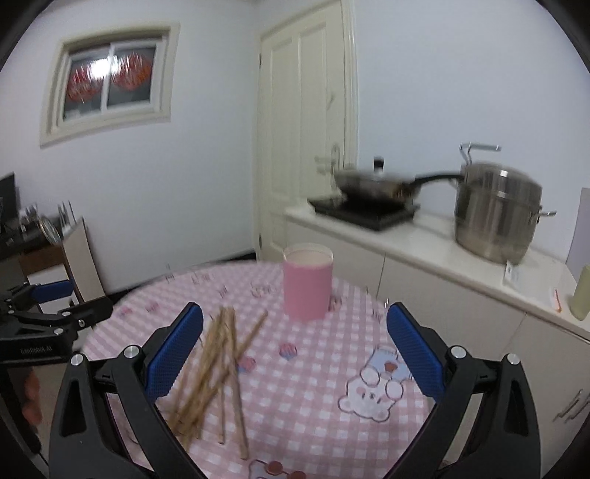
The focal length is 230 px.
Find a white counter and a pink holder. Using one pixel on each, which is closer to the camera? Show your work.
White counter: at (424, 240), depth: about 54.5 cm
Pink holder: at (308, 286), depth: about 33.9 cm
Depths: 33.9 < 54.5
Closer: pink holder
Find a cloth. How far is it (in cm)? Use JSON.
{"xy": [313, 405], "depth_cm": 21.8}
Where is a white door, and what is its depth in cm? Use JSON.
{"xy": [306, 129], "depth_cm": 124.1}
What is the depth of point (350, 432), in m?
0.18
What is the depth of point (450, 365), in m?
0.06
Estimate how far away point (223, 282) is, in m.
0.48
